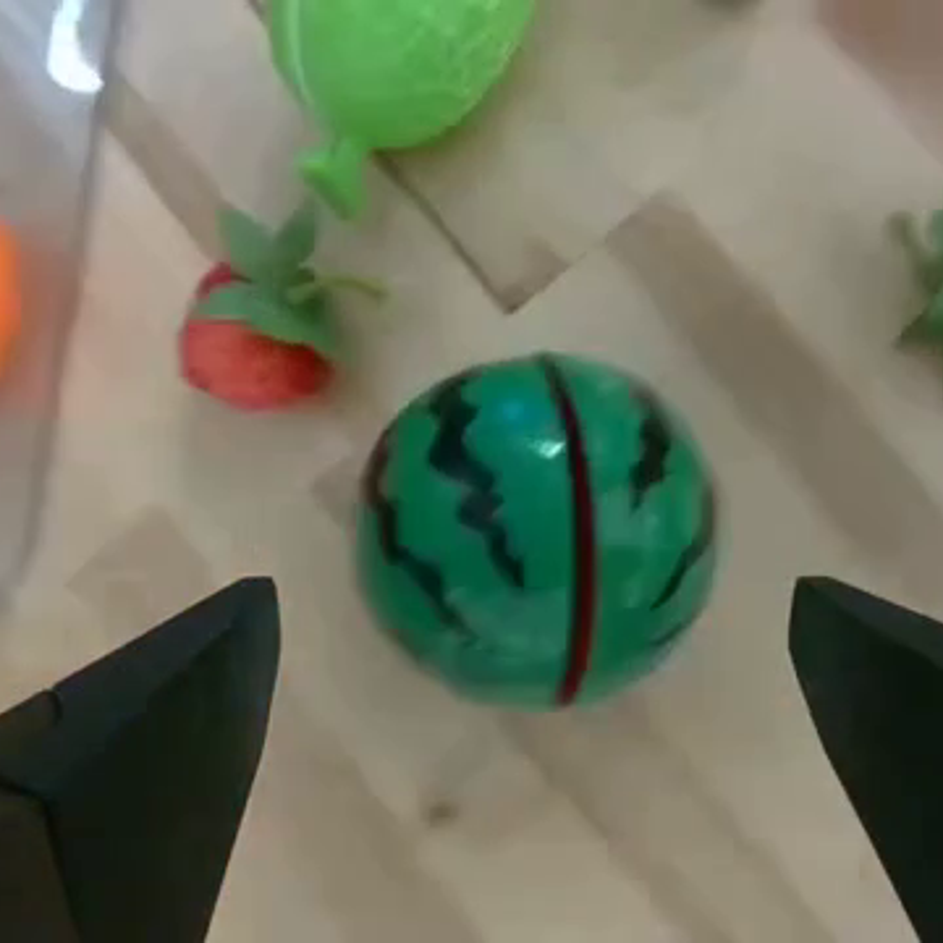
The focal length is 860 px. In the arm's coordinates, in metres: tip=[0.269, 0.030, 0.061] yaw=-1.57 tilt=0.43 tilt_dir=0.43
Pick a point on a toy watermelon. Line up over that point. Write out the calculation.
Toy watermelon: at (538, 488)
Going straight down, the gripper lands at: (570, 594)
Gap right in the image ≈ -0.005 m
Gap up in the image ≈ 0.016 m
Image right, in the arm's axes = (cos(yaw), sin(yaw)) = (cos(-1.57), sin(-1.57)) = (0.001, -1.000)
Image up, in the arm's axes = (-sin(yaw), cos(yaw)) = (1.000, 0.001)
Move = gap right × image right + gap up × image up = -0.005 × (0.001, -1.000) + 0.016 × (1.000, 0.001) = (0.016, 0.005) m
Goal = tip + move = (0.269, 0.030) + (0.016, 0.005) = (0.285, 0.035) m
Distance to move = √(0.016² + 0.005²) = 0.017 m
Lined up before moving (within 0.02 m)? 0.017 < 0.02, so yes
